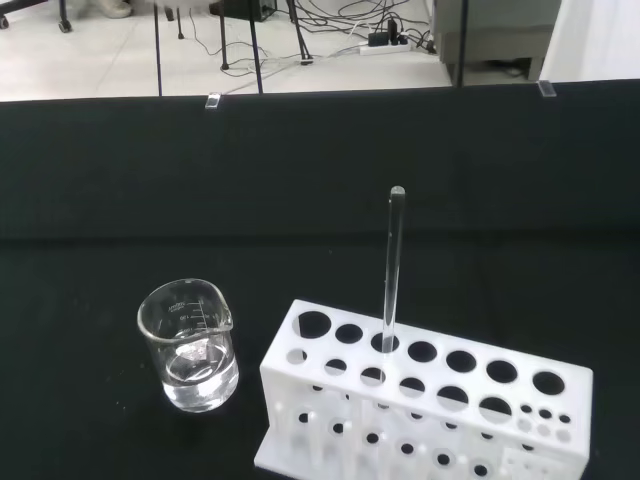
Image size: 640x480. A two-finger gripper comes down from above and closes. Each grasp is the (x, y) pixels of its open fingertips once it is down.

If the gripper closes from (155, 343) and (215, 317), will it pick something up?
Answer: No

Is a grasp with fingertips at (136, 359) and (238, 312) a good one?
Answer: Yes

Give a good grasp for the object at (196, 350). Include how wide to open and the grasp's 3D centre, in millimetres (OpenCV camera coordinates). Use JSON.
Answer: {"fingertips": [[133, 349], [241, 314]], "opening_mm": 90, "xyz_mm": [-110, 75, 503]}

